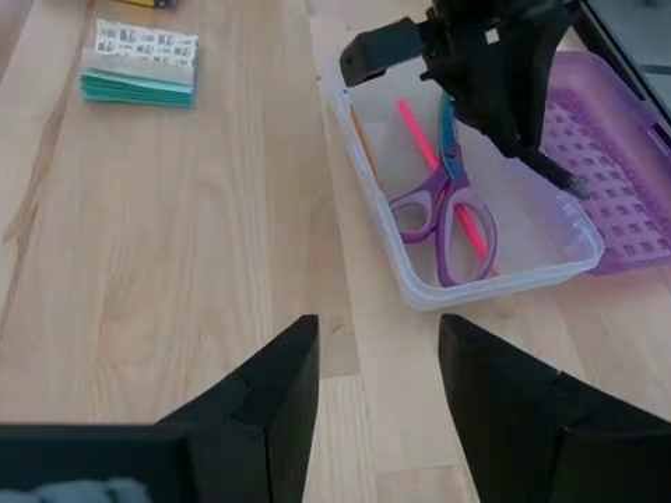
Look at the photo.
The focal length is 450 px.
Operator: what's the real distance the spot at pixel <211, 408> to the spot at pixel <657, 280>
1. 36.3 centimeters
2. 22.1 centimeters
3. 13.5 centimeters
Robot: 1.
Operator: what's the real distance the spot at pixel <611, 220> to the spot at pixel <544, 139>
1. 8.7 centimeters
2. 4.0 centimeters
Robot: 1.
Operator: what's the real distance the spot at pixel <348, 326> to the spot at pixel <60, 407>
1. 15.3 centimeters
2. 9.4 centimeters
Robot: 1.
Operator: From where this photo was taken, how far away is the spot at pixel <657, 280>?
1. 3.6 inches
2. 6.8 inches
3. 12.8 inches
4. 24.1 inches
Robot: 3.
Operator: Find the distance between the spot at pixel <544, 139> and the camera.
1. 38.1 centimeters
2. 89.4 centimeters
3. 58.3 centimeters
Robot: 1.
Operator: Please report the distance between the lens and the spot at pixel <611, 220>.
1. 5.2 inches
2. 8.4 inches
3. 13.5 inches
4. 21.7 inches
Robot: 3.
